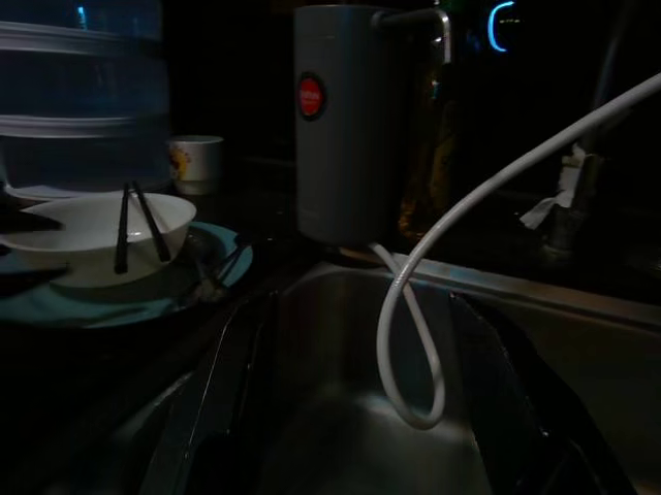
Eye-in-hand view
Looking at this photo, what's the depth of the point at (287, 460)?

43.2cm

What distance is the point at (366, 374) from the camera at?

50.1cm

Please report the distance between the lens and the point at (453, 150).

46.3cm

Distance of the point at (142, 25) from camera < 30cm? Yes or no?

No

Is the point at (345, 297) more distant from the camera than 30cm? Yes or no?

Yes

